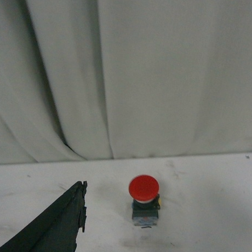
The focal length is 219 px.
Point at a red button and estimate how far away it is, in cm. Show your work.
Location: (144, 199)
Edges: (128, 189), (159, 189)
Span in pixels = 159 - 128 = 31 px
Physical span ≈ 3.7 cm
Depth = focal length · physical span / span in pixels = 219 · 3.7 / 31 = 26.1 cm
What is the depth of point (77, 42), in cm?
22.5
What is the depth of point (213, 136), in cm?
36.0
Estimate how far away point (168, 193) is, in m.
0.345
